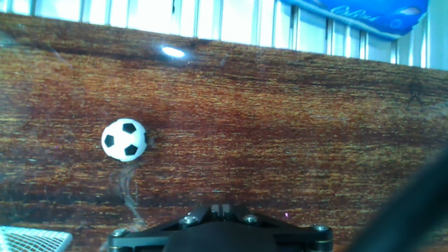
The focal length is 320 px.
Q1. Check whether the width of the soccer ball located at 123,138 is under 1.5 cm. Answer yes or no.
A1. No.

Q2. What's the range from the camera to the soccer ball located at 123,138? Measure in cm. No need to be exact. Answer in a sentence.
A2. The range from the camera to the soccer ball located at 123,138 is 25 cm.

